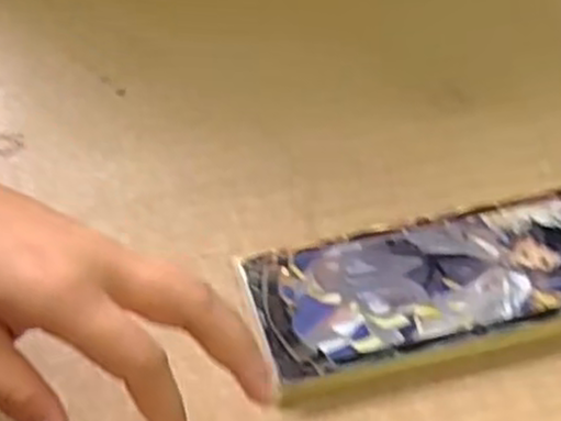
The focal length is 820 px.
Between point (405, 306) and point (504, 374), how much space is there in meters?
0.059

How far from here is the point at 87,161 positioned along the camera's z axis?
0.461 m

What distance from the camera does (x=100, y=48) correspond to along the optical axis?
507 mm

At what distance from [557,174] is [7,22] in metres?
0.344

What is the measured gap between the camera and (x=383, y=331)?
406mm

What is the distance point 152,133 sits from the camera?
18.61 inches

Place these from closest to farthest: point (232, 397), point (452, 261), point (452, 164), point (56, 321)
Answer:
point (56, 321), point (232, 397), point (452, 261), point (452, 164)

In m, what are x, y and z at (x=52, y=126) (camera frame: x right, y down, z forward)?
(-0.133, -0.048, 0.472)

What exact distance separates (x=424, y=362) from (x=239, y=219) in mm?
124

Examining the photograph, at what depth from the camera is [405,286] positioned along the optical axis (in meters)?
0.423

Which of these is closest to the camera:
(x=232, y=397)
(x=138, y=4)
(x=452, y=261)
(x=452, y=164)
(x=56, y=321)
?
(x=56, y=321)

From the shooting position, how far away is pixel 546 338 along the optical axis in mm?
424

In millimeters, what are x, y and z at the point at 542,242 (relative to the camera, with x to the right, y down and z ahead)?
(139, 18, 446)

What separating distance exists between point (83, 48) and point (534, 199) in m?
0.279

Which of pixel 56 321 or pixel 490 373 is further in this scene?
pixel 490 373

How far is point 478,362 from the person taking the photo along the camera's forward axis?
41.2 centimetres

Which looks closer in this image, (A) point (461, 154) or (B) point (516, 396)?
(B) point (516, 396)

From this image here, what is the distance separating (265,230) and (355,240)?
49 mm

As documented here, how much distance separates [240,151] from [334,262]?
90mm

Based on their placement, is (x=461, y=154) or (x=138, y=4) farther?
(x=138, y=4)

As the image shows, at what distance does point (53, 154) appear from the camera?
463mm

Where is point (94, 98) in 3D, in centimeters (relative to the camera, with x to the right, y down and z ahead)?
(-11.0, -6.6, 48.4)

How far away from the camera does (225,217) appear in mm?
450
